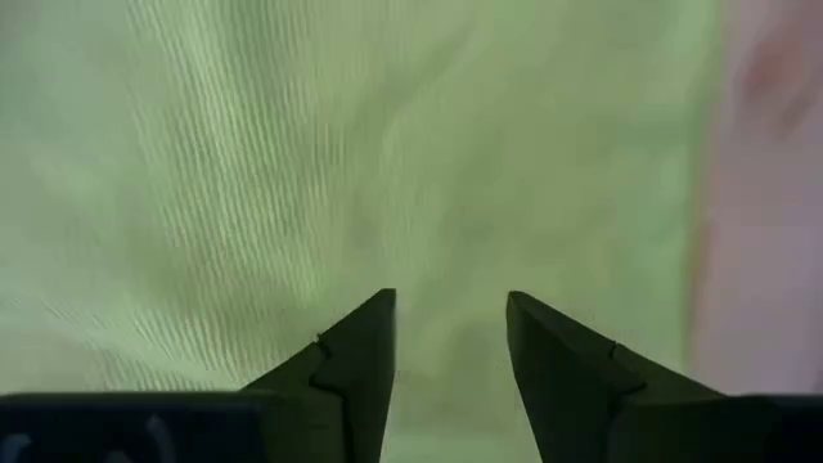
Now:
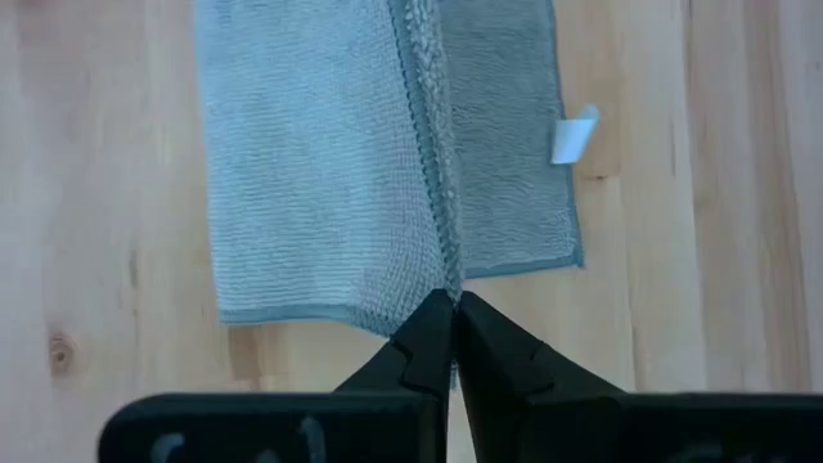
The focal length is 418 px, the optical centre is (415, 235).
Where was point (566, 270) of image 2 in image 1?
out of view
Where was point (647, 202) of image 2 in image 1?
out of view
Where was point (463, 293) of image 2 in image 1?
on the gripper
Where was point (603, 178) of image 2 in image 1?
out of view
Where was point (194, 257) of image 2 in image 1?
out of view
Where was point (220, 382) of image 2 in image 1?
out of view
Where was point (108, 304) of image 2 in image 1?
out of view
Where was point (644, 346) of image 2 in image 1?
out of view
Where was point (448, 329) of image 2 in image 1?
on the gripper
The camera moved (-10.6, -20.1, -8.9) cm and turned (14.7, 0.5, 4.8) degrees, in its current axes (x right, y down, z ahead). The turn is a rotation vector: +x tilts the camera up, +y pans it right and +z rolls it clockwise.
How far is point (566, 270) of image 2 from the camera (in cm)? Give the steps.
Same point in image 1: out of view, so can't triangulate
Depth ~ 20.8 cm
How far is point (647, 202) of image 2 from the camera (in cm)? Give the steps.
Same point in image 1: out of view, so can't triangulate
Depth ~ 22.0 cm
